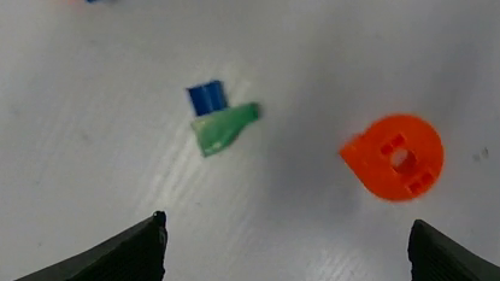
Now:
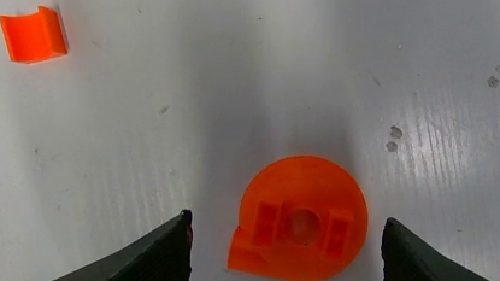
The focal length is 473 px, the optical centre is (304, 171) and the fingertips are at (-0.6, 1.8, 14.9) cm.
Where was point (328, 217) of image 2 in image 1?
[422, 167]
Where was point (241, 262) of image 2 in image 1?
[348, 156]
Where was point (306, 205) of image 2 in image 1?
[414, 152]
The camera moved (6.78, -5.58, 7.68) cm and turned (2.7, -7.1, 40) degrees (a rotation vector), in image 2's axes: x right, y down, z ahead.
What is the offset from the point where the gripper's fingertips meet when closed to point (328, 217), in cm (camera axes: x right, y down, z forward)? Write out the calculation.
In image 1: (422, 167)
Lens distortion: small
With the camera's turn undone = (422, 167) rotated by (-2.7, 7.1, -40) degrees = (457, 90)
Shift in x = 457 − 328 = 129 px
Pixels from centre = 457 − 304 = 153 px
Depth = (focal length × move right − pixels from centre × move ahead) ÷ shift = (473 × 6.78 − 153 × 7.68) ÷ 129 = (3206.94 − 1175.04) ÷ 129 = 2031.9 ÷ 129 = 15.8 cm
Right of the camera = (x − centre x) × depth ÷ focal length = (328 − 304) × 15.8 ÷ 473 = 0.8 cm
Down from the camera = (y − centre y) × depth ÷ focal length = (217 − 171) × 15.8 ÷ 473 = 1.5 cm
Offset = (right, down, depth) − fingertips = (0.8, 1.5, 15.8) − (-0.6, 1.8, 14.9) = (1.4, -0.3, 0.9) cm
Is that point where the fingertips would close? maybe
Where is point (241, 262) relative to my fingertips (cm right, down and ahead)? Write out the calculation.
In image 1: (348, 156)
Lens distortion: small
With the camera's turn undone = (348, 156) rotated by (-2.7, 7.1, -40) degrees = (390, 131)
Shift in x = 390 − 241 = 149 px
Pixels from centre = 390 − 304 = 86 px
Depth = (focal length × move right − pixels from centre × move ahead) ÷ shift = (473 × 6.78 − 86 × 7.68) ÷ 149 = (3206.94 − 660.48) ÷ 149 = 2546.46 ÷ 149 = 17.1 cm
Right of the camera = (x − centre x) × depth ÷ focal length = (241 − 304) × 17.1 ÷ 473 = -2.3 cm
Down from the camera = (y − centre y) × depth ÷ focal length = (262 − 171) × 17.1 ÷ 473 = 3.3 cm
Offset = (right, down, depth) − fingertips = (-2.3, 3.3, 17.1) − (-0.6, 1.8, 14.9) = (-1.7, 1.5, 2.2) cm
Is that point where the fingertips would close? no
